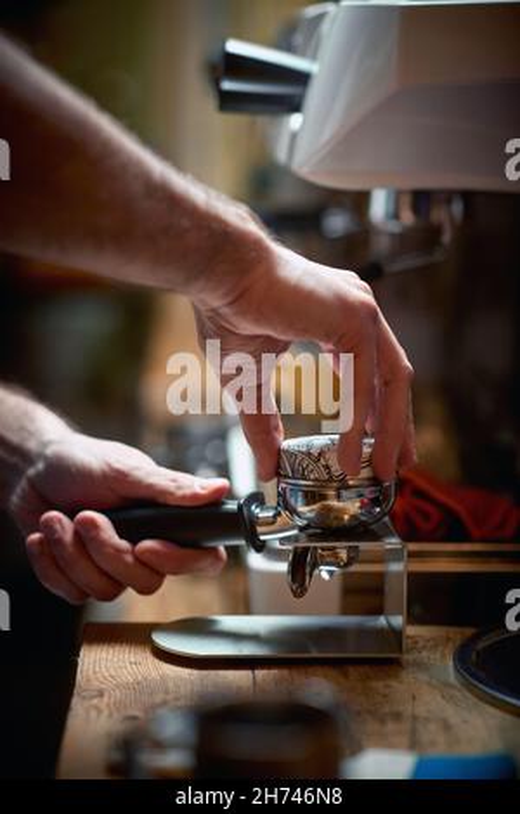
Tell me the distance from the viewpoint to the black portafilter handle at x=191, y=523. Use centimetres. Roughly is fine.
=> 111 cm.
Tell me the distance from the viewpoint to the metal base plate at x=279, y=638. Use centimetres. Roughly is fine.
=> 111 cm.
Longest side of the metal base plate at x=279, y=638 — how long? Use centimetres. Roughly is fine.
=> 15 cm.
